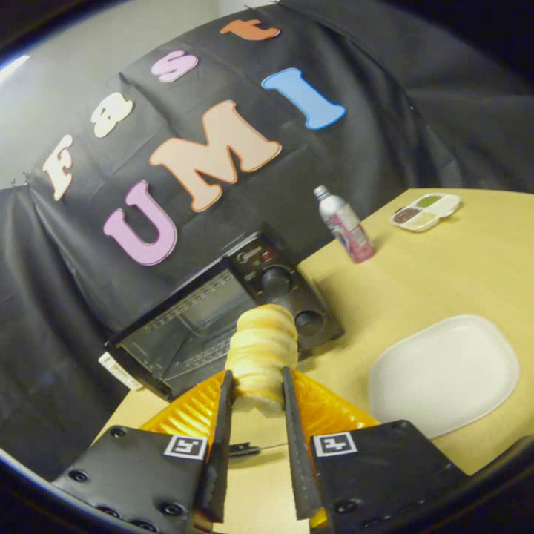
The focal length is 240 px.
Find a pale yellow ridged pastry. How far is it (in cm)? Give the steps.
Position in the image: (262, 347)
Opposite edges: (228, 352), (296, 362)
Span in the image = √((296 − 228)² + (362 − 352)²) = 69 px
Actual span ≈ 4.3 cm
Distance from the camera = focal length × actual span / span in the image = 240 × 4.3 / 69 = 15.0 cm
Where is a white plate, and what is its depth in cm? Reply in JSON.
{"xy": [443, 377], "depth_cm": 17.1}
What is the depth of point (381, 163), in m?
0.611
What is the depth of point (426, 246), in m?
0.381
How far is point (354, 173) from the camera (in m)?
0.641
